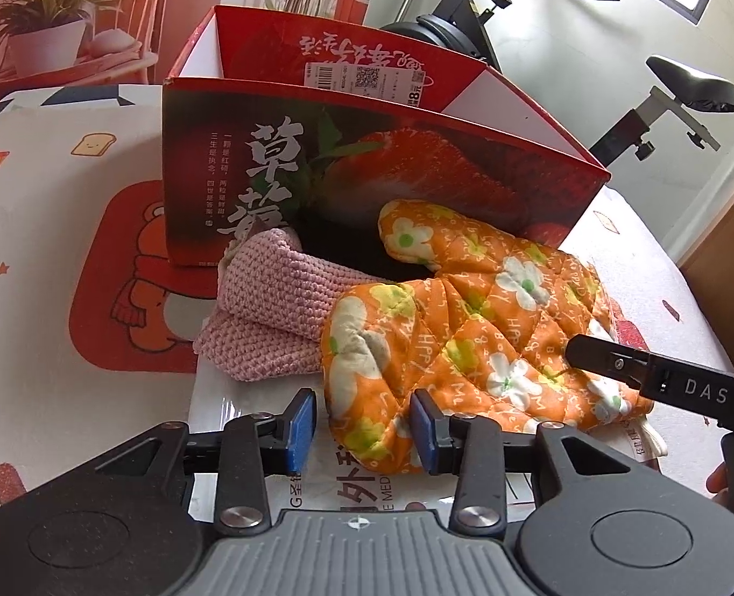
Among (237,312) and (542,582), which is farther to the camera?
(237,312)

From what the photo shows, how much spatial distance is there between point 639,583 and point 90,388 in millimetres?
236

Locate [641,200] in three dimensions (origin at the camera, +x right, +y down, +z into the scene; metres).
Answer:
(0.825, -0.296, 0.977)

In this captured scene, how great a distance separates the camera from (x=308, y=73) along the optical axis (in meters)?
0.361

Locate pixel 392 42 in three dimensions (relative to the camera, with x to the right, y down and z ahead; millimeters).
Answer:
(27, -264, 353)

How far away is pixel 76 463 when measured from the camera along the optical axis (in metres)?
0.150

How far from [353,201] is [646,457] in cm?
25.2

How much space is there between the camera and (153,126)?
1.130ft

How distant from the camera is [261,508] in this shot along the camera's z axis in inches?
2.43

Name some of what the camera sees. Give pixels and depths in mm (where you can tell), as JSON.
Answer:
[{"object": "cloth-covered table", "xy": [33, 316], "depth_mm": 186}, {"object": "red box", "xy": [367, 166], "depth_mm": 217}, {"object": "white printed bag", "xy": [238, 408]}]

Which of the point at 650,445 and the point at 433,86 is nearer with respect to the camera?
the point at 650,445

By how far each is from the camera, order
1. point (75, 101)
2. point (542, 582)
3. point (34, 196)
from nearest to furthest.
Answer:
point (542, 582)
point (34, 196)
point (75, 101)

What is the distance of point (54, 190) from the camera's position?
252 mm

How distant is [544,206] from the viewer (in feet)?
0.884

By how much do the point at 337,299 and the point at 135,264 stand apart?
0.160m

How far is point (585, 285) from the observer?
0.240 meters

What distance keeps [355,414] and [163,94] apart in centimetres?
16.7

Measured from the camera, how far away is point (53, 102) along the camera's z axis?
1.116 ft
